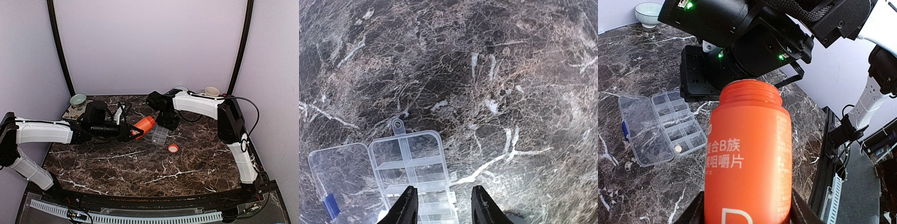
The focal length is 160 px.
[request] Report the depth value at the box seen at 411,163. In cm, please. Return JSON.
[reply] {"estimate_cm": 14.4}
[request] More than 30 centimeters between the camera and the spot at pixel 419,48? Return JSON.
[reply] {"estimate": false}
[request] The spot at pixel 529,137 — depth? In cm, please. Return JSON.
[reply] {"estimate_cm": 13.5}
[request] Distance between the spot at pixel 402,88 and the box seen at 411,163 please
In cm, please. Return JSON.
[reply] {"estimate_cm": 7.1}
